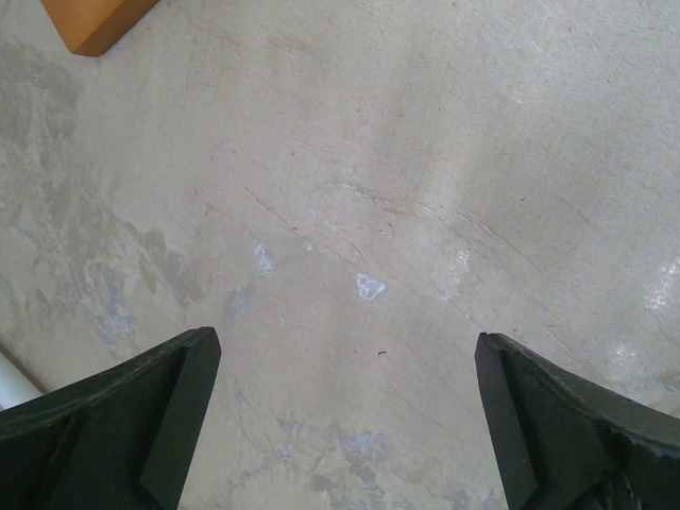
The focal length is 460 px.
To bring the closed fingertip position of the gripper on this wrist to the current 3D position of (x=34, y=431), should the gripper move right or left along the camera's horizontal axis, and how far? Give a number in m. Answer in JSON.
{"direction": "left", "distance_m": 0.047}

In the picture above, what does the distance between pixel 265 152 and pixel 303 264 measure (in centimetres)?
6.8

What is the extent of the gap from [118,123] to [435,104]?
204mm

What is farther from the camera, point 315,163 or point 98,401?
point 315,163

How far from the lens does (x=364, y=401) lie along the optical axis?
0.930 ft

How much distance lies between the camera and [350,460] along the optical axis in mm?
301

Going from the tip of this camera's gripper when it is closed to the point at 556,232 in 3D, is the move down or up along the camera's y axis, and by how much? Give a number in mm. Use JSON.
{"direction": "up", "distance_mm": 37}

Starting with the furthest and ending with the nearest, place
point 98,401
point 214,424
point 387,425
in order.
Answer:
point 214,424 → point 387,425 → point 98,401

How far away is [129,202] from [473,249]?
0.23 meters

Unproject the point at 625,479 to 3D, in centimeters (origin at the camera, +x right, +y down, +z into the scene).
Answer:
(4.1, 3.2, 6.1)

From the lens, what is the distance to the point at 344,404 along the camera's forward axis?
290mm

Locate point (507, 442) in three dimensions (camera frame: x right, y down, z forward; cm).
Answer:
(4.3, 4.8, 11.4)

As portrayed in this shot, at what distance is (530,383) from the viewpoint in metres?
0.10

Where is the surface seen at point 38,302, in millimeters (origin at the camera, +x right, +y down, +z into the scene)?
(-242, 38, 381)

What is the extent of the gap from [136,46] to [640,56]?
26.7 centimetres

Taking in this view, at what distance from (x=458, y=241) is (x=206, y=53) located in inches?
6.89

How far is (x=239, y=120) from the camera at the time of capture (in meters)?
0.27

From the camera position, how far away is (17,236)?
36.9cm

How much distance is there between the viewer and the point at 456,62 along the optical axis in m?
0.21

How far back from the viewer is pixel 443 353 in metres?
0.25

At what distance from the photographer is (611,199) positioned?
200 millimetres

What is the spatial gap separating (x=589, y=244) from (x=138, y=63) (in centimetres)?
27.3

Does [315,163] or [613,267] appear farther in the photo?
[315,163]

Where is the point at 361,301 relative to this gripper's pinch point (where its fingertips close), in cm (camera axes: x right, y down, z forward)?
(1.1, 0.1, 11.7)

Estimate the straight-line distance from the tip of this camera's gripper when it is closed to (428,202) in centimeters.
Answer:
11.0

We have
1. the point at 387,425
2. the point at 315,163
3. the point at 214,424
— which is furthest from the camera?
the point at 214,424

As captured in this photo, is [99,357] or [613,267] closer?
[613,267]
